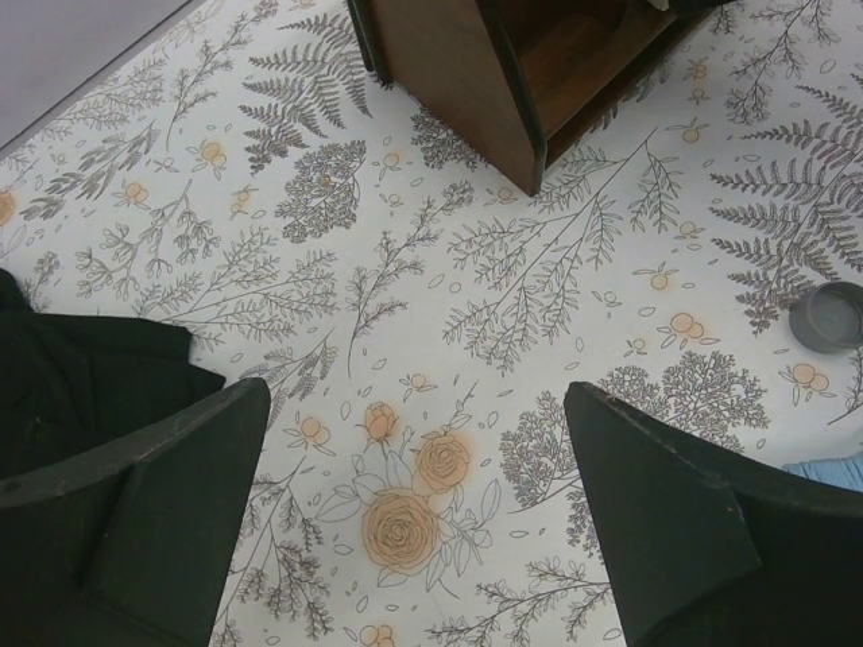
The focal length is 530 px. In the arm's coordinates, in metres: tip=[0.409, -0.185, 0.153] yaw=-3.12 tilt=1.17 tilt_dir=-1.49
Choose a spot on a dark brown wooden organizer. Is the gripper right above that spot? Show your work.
Dark brown wooden organizer: at (519, 74)
Where the gripper would land: (456, 434)
Offset right in the picture ~ 0.037 m
Offset up in the picture ~ 0.142 m
Picture right, in the arm's axes = (cos(yaw), sin(yaw)) = (cos(-3.12), sin(-3.12)) = (-1.000, -0.022)
Picture up, in the arm's axes = (-sin(yaw), cos(yaw)) = (0.022, -1.000)
Move = offset right * picture right + offset up * picture up = 0.037 * (-1.000, -0.022) + 0.142 * (0.022, -1.000) = (-0.034, -0.143) m
Goal = tip + move = (0.409, -0.185) + (-0.034, -0.143) = (0.375, -0.328) m
Length of the move = sqrt((-0.034)**2 + (-0.143)**2) = 0.147 m
Lined up (within 0.02 m)? 0.147 >= 0.02, so no
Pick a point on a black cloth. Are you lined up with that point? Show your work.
Black cloth: at (85, 380)
Where the gripper would land: (456, 434)
Offset right in the picture ~ -0.207 m
Offset up in the picture ~ 0.029 m
Picture right, in the arm's axes = (cos(yaw), sin(yaw)) = (cos(-3.12), sin(-3.12)) = (-1.000, -0.022)
Picture up, in the arm's axes = (-sin(yaw), cos(yaw)) = (0.022, -1.000)
Move = offset right * picture right + offset up * picture up = -0.207 * (-1.000, -0.022) + 0.029 * (0.022, -1.000) = (0.208, -0.024) m
Goal = tip + move = (0.409, -0.185) + (0.208, -0.024) = (0.617, -0.209) m
Length of the move = sqrt(0.208**2 + (-0.024)**2) = 0.209 m
Lined up (within 0.02 m)? 0.209 >= 0.02, so no
